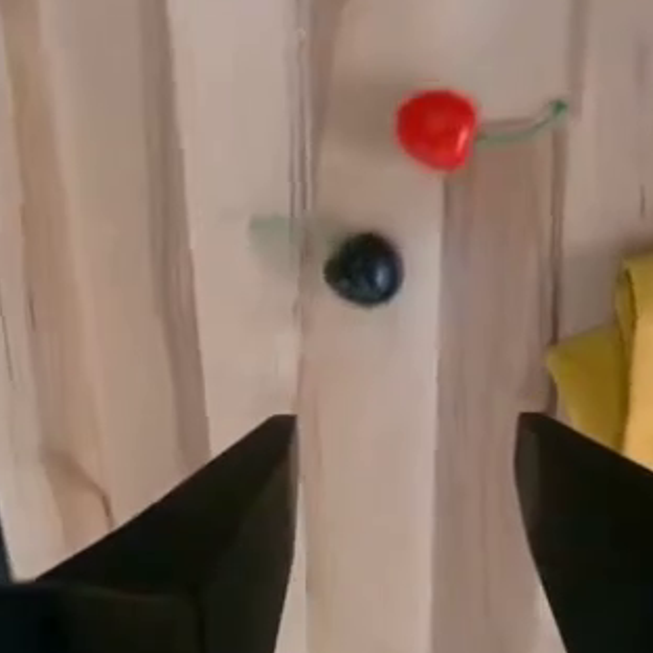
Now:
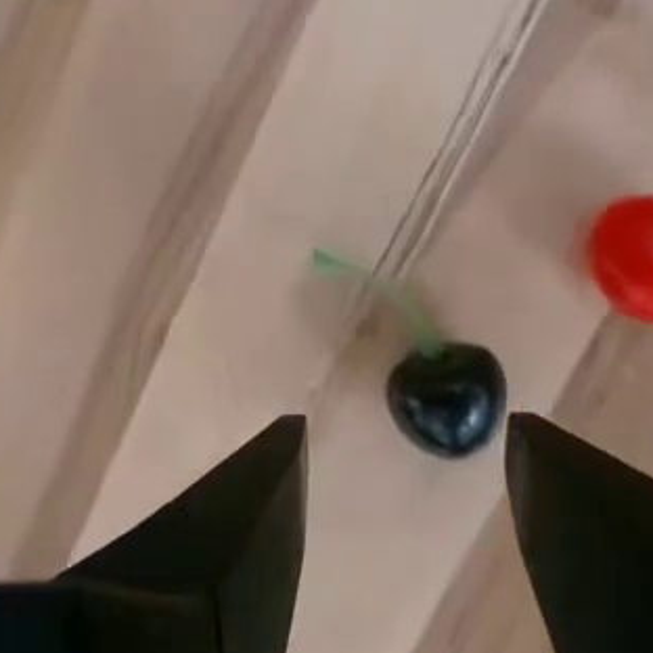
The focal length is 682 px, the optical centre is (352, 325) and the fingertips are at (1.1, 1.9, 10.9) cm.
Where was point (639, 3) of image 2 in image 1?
out of view
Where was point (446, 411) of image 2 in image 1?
[364, 277]
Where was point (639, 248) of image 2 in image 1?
[424, 128]
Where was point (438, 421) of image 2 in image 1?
[364, 287]
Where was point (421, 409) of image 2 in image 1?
[351, 284]
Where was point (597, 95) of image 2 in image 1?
[365, 40]
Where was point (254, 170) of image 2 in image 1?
[193, 188]
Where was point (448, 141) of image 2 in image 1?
[293, 116]
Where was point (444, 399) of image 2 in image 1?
[358, 272]
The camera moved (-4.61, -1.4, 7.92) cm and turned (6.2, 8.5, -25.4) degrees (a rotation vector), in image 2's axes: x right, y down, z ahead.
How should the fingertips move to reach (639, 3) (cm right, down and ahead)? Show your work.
Same point in image 1: out of view, so can't triangulate
Depth by eye ~ 13.9 cm
Right of the camera = (x - centre x) * depth / focal length = (639 - 352) * 13.9 / 682 = 5.8 cm
Down from the camera = (y - centre y) * depth / focal length = (3 - 325) * 13.9 / 682 = -6.6 cm
Offset = (right, down, depth) - fingertips = (5.8, -6.6, 13.9) - (1.1, 1.9, 10.9) = (4.7, -8.5, 3.0) cm
Is that point where the fingertips would close? no
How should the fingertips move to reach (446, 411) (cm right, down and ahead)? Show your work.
Same point in image 1: (364, 277)
Lens distortion: small
Without the rotation = (364, 277) rotated by (-6.2, -8.5, 25.4) degrees = (269, 336)
Parallax in x = 269 - 446 = -177 px
Pixels from centre = 269 - 352 = -83 px
Depth = (focal length * move right - pixels from centre * move ahead) / parallax = (682 * (-4.61) - (-83) * 7.92) / (-177) = (-3144.02 - (-657.36)) / (-177) = -2486.66 / (-177) = 14.0 cm
Right of the camera = (x - centre x) * depth / focal length = (446 - 352) * 14.0 / 682 = 1.9 cm
Down from the camera = (y - centre y) * depth / focal length = (411 - 325) * 14.0 / 682 = 1.8 cm
Offset = (right, down, depth) - fingertips = (1.9, 1.8, 14.0) - (1.1, 1.9, 10.9) = (0.8, -0.1, 3.1) cm
Is that point where the fingertips would close? no
